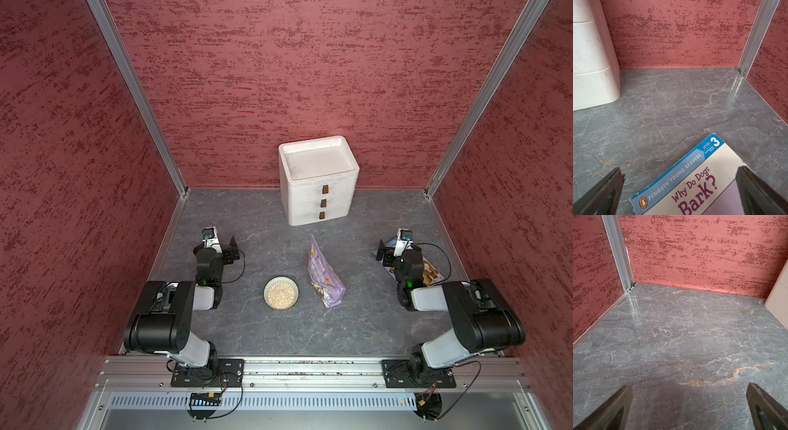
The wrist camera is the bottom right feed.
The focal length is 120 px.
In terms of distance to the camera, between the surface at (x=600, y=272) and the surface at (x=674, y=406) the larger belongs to the surface at (x=600, y=272).
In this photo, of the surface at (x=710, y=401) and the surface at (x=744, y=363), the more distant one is the surface at (x=744, y=363).
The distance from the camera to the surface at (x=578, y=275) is 31 cm.
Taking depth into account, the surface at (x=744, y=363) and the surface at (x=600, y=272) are 43 cm apart.
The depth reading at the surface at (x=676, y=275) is 44 cm.
